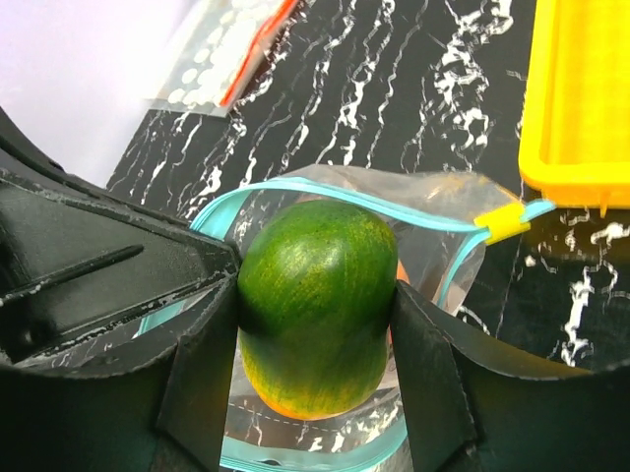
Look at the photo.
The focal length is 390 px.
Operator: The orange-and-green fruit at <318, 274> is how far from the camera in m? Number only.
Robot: 0.118
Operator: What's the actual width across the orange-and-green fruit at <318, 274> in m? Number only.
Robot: 0.050
